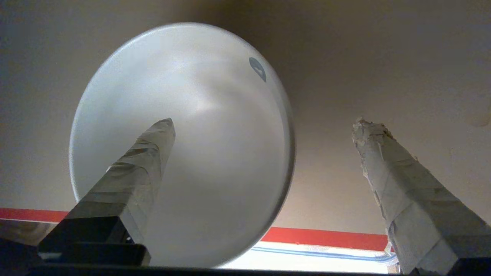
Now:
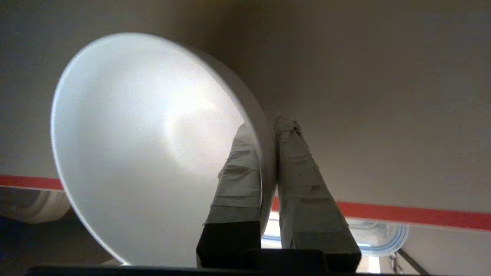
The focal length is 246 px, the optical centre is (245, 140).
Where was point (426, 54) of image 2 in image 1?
[412, 76]
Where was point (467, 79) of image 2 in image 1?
[454, 101]
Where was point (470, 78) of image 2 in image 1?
[458, 100]
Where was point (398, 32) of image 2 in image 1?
[382, 54]
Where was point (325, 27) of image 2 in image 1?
[308, 51]
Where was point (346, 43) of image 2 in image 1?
[331, 68]
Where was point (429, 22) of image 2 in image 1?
[414, 43]
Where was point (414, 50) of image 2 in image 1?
[400, 72]
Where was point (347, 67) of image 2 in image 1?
[332, 92]
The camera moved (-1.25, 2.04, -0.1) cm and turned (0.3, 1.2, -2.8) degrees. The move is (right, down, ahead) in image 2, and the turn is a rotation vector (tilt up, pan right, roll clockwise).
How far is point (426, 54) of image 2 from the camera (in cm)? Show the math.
In image 1: (412, 76)
Lens distortion: small
With the camera's turn undone = (412, 76) rotated by (-0.3, -1.2, 2.8) degrees = (407, 86)
Parallax in y = 86 - 54 = 32 px
Pixels from centre = 86 - 140 = -54 px
Depth = (focal length * move down - pixels from centre * move ahead) / parallax = (246 * 2.04 - (-54) * (-0.1)) / 32 = (501.84 - 5.4) / 32 = 496.44 / 32 = 15.5 cm
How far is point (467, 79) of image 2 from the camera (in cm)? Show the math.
In image 1: (454, 101)
Lens distortion: too large to triangulate
Depth by eye: about 14.1 cm
